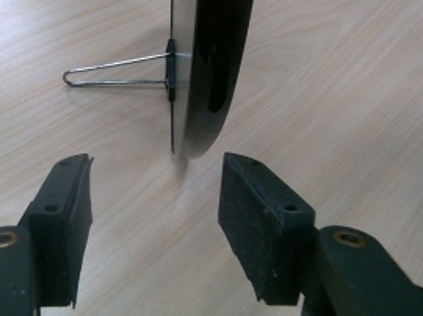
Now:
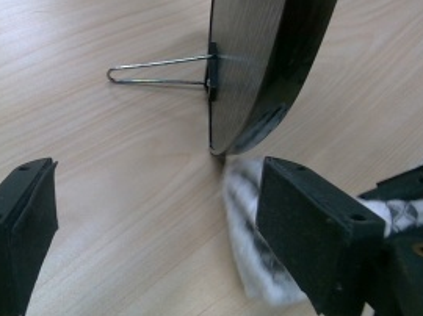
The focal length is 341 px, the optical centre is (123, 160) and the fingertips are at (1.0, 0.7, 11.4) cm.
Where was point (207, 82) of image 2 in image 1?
[167, 81]
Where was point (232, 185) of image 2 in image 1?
[194, 187]
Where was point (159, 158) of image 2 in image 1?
[119, 164]
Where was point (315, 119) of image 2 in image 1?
[281, 113]
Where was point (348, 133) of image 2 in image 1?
[315, 127]
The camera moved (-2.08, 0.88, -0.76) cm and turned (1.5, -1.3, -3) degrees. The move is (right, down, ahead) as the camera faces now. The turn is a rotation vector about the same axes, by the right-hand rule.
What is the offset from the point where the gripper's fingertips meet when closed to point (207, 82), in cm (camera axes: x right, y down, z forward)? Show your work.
Match in image 1: (167, 81)
Lens distortion: small
With the camera's turn undone = (167, 81) rotated by (-1.5, 1.3, 3) degrees = (178, 93)
Parallax in x = 178 − 207 = -29 px
Pixels from centre = 178 − 123 = 55 px
Depth = (focal length × move right − pixels from centre × move ahead) ÷ parallax = (341 × (-2.08) − 55 × (-0.76)) ÷ (-29) = (-709.28 − (-41.8)) ÷ (-29) = -667.48 ÷ (-29) = 23.0 cm
Right of the camera = (x − centre x) × depth ÷ focal length = (207 − 123) × 23.0 ÷ 341 = 5.7 cm
Down from the camera = (y − centre y) × depth ÷ focal length = (82 − 160) × 23.0 ÷ 341 = -5.3 cm
Offset = (right, down, depth) − fingertips = (5.7, -5.3, 23.0) − (1.0, 0.7, 11.4) = (4.7, -6.0, 11.6) cm
Is that point where the fingertips would close? no
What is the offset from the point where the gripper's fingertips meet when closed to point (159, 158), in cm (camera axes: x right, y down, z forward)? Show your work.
Match in image 1: (119, 164)
Lens distortion: small
With the camera's turn undone = (119, 164) rotated by (-1.5, 1.3, 3) degrees = (126, 173)
Parallax in x = 126 − 159 = -33 px
Pixels from centre = 126 − 123 = 3 px
Depth = (focal length × move right − pixels from centre × move ahead) ÷ parallax = (341 × (-2.08) − 3 × (-0.76)) ÷ (-33) = (-709.28 − (-2.28)) ÷ (-33) = -707 ÷ (-33) = 21.4 cm
Right of the camera = (x − centre x) × depth ÷ focal length = (159 − 123) × 21.4 ÷ 341 = 2.3 cm
Down from the camera = (y − centre y) × depth ÷ focal length = (158 − 160) × 21.4 ÷ 341 = -0.1 cm
Offset = (right, down, depth) − fingertips = (2.3, -0.1, 21.4) − (1.0, 0.7, 11.4) = (1.3, -0.8, 10.0) cm
Is that point where the fingertips would close? no
